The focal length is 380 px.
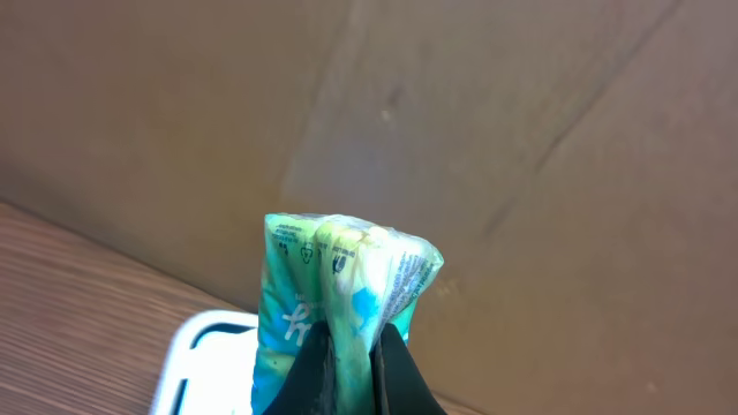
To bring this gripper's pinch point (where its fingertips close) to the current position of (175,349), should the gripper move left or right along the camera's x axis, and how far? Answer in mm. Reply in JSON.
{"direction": "left", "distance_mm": 104}

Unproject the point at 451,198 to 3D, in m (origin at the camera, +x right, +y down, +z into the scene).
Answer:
(0.057, -0.004, 0.247)

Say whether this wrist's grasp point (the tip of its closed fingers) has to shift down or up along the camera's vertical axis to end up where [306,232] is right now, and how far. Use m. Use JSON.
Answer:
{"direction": "up", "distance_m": 0.028}

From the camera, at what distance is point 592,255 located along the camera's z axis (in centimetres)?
24.8

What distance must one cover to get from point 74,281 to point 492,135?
33.5 cm

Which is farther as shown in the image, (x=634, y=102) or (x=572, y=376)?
(x=572, y=376)

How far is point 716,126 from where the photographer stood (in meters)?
0.19

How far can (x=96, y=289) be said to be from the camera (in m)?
0.30

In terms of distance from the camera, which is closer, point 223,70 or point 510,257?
point 223,70

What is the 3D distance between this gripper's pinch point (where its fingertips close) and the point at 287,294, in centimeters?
2.5

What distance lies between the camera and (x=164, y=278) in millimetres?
330

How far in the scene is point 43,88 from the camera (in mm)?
270

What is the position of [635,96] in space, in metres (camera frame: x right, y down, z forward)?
(0.142, -0.057, 0.194)

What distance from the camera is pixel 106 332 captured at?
0.28m

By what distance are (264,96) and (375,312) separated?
0.19 m

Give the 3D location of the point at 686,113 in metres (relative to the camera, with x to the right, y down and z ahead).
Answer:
(0.168, -0.048, 0.194)

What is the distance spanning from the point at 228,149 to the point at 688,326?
13.71 inches

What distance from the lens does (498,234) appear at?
254 millimetres

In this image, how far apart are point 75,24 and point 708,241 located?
0.42 metres

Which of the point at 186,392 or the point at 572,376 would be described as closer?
the point at 186,392

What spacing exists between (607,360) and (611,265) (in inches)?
3.82

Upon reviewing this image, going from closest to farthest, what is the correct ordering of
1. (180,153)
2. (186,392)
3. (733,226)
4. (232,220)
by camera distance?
(186,392) → (733,226) → (180,153) → (232,220)

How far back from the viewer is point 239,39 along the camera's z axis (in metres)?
0.22

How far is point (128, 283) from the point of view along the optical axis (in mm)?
314

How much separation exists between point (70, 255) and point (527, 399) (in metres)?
0.42

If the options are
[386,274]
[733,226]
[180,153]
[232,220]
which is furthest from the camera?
[232,220]

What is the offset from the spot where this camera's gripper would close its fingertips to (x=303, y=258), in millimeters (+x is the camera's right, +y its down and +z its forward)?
(-16, -21, 2)
